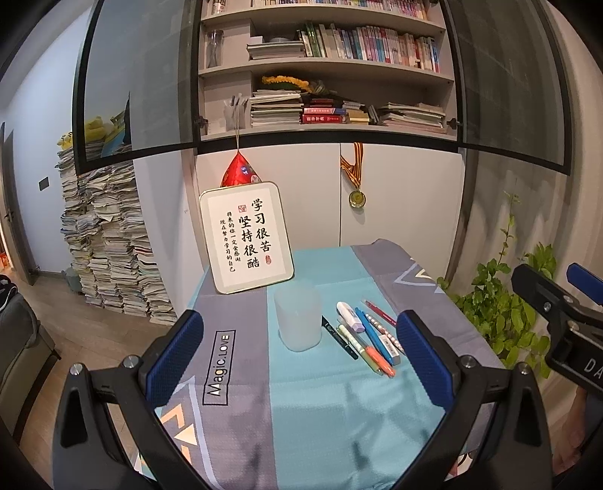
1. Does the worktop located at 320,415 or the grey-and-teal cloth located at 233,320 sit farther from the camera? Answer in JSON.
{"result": "grey-and-teal cloth"}
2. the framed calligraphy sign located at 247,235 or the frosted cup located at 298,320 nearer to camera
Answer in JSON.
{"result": "frosted cup"}
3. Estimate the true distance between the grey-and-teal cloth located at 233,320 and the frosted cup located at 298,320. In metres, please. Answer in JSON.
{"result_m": 0.171}
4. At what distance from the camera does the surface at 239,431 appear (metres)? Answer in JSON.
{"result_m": 0.220}
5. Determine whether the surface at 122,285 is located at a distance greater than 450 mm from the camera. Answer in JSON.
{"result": true}
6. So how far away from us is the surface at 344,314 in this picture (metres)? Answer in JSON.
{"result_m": 0.413}
